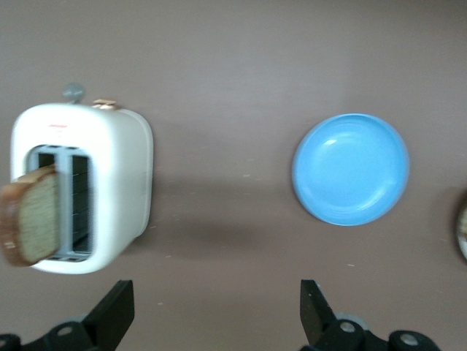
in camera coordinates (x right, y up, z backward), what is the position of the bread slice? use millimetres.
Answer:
(-229, -66, -312)
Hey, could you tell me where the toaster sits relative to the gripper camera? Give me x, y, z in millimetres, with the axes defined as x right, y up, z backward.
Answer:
(-165, 40, -342)
